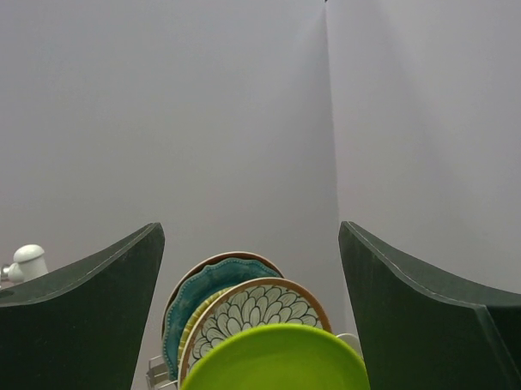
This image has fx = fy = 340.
Which side of the frame should the teal scalloped plate at (231,272) be slid toward to align with the gripper?
(A) left (B) right
Answer: (B)
Is the white-floral plate at (267,300) located right or left of the gripper in the camera view?
(A) right (B) left
Answer: (A)
